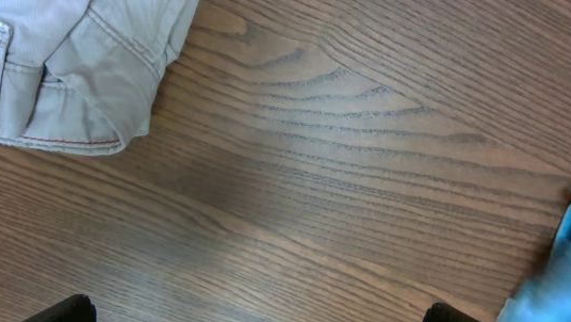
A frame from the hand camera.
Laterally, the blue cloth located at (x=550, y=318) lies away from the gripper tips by 22.9 cm to the right.
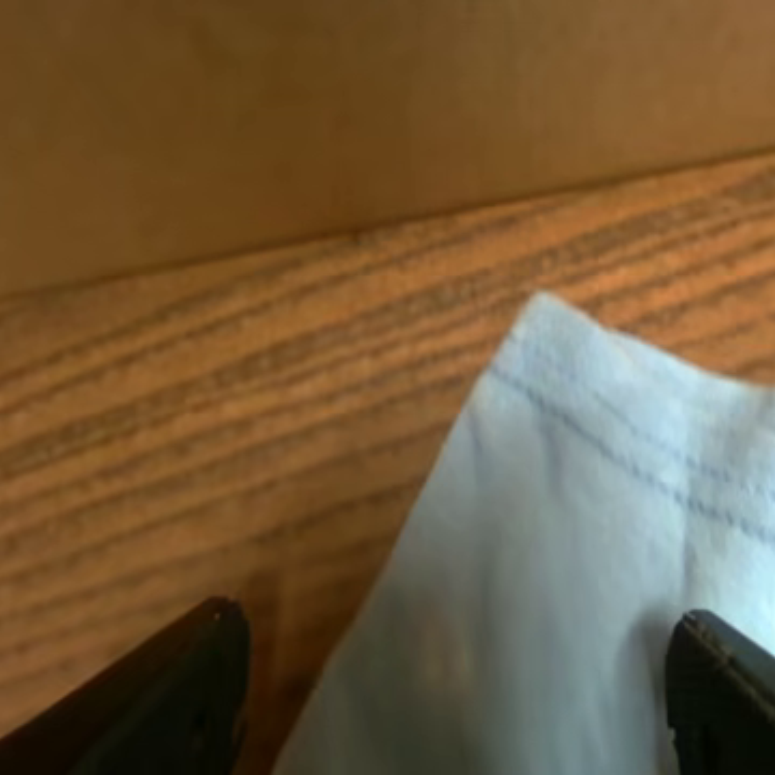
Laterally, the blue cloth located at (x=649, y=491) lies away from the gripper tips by 3.2 cm to the right.
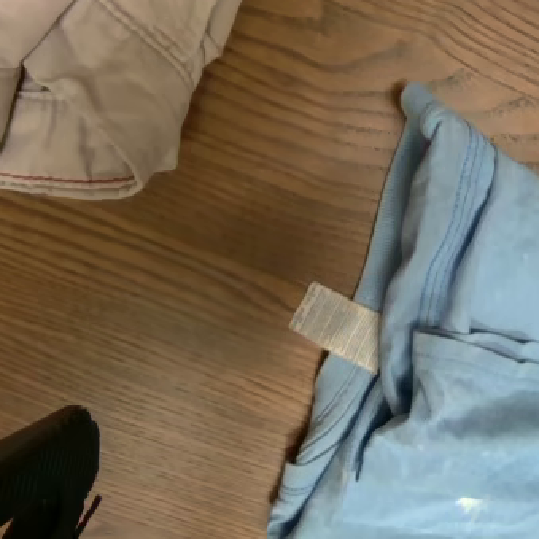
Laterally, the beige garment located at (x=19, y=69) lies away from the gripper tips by 10.5 cm to the left.
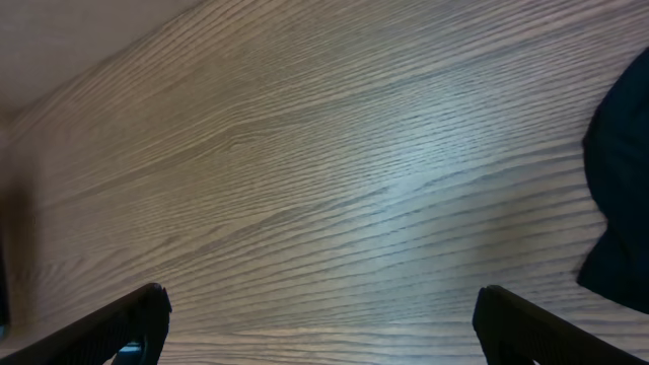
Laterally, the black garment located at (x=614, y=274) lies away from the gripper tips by 20.6 cm to the right.
